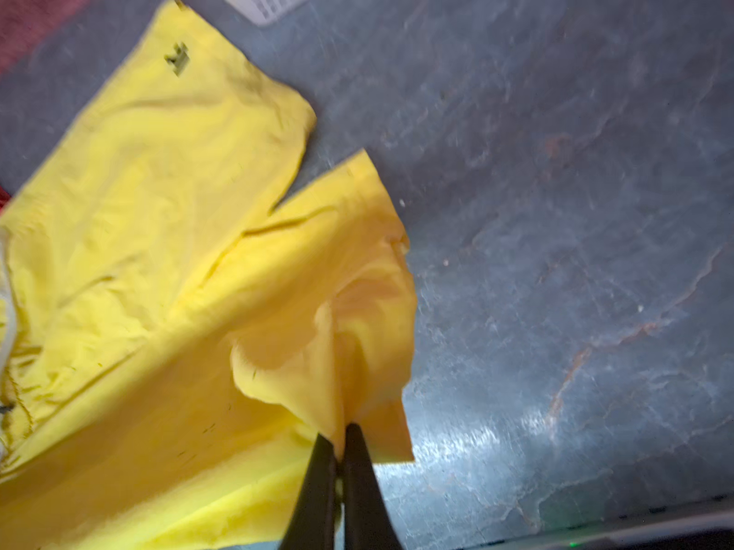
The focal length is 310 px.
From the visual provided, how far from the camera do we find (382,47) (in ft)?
0.996

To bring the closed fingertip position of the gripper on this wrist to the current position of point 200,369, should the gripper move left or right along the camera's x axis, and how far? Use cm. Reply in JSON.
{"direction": "left", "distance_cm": 15.1}

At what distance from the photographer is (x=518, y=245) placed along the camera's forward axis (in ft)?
0.892

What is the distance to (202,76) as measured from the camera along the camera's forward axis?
0.325 meters

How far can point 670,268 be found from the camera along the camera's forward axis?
9.98 inches

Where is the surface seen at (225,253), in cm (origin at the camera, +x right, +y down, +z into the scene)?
(-14.2, -2.0, 29.6)

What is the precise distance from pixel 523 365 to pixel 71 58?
2.132ft

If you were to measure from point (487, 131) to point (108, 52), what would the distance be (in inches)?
19.04

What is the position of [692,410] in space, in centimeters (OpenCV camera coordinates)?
(22.7, 8.9, 24.6)

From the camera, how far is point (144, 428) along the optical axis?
28.4 cm

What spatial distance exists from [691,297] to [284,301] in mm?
310

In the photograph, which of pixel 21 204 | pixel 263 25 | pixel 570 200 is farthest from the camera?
pixel 21 204

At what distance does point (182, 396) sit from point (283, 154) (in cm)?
24.1

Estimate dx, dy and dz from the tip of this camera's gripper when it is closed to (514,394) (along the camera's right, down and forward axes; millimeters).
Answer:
(128, 41, 170)

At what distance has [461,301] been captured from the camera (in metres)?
0.276

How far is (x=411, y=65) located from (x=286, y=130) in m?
0.132

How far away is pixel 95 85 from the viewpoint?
37.0 cm

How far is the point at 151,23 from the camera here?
0.359 m

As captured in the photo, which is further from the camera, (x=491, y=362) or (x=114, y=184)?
(x=114, y=184)

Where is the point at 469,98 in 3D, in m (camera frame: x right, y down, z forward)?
(0.090, -0.148, 0.286)

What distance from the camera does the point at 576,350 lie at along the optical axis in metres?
0.260

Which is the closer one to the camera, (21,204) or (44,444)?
(44,444)

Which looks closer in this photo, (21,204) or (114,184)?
(114,184)

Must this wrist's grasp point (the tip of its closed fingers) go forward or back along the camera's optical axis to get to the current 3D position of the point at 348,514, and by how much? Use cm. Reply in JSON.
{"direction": "back", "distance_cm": 2.9}

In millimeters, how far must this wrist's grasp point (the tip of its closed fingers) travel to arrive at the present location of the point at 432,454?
211

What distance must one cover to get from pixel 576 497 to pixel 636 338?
121 mm

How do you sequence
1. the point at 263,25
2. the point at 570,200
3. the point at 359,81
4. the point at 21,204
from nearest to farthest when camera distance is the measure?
the point at 570,200, the point at 359,81, the point at 263,25, the point at 21,204
